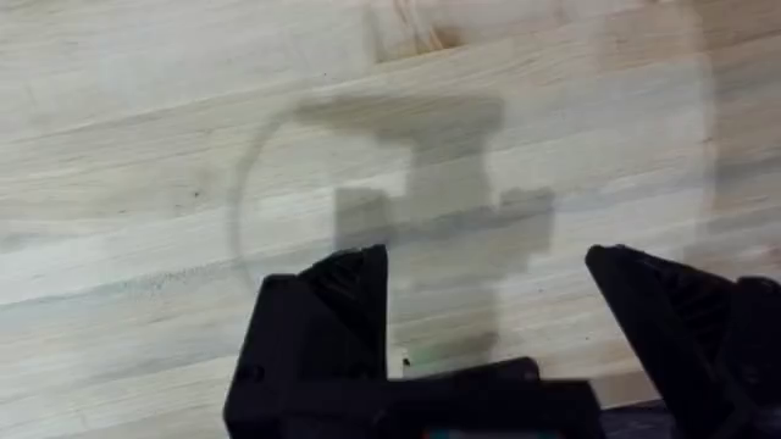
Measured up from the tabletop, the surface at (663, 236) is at zero centimetres.
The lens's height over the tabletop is thirty-nine centimetres.
